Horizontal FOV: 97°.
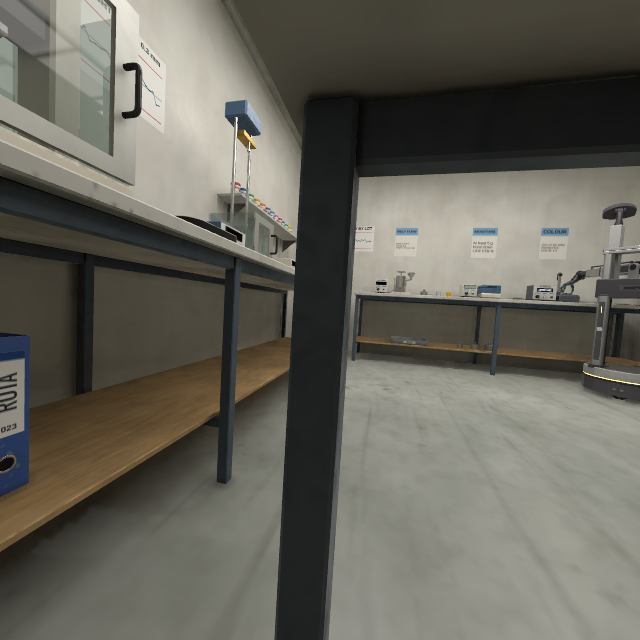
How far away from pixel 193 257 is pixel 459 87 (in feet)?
2.405

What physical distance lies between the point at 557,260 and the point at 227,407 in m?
4.355

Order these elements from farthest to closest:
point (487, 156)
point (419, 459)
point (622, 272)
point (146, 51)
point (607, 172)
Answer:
point (607, 172)
point (622, 272)
point (146, 51)
point (419, 459)
point (487, 156)

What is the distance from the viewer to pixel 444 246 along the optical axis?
388.1 cm

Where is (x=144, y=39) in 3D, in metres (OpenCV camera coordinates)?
(-0.860, -1.375, 1.387)

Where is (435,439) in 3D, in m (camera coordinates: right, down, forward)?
(0.605, 0.626, 1.482)

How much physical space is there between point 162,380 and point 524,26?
159.0cm

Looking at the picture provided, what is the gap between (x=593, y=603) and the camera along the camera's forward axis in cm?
67.1

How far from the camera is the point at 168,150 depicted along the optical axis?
5.189ft

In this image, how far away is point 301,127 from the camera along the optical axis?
240 millimetres

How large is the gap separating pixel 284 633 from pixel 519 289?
4406mm

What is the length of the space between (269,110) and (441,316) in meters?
3.176

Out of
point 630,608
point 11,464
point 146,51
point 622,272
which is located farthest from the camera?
point 622,272

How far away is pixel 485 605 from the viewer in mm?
651

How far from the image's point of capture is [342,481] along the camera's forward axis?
107.9cm

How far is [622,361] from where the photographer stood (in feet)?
10.194

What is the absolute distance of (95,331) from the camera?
1254 millimetres

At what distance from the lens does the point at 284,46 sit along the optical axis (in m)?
0.165

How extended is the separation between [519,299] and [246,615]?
11.691 feet

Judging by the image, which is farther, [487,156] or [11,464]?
[11,464]

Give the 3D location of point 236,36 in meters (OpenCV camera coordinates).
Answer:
(-0.631, -2.143, 2.139)

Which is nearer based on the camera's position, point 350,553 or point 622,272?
point 350,553

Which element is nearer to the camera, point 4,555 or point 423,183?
point 4,555
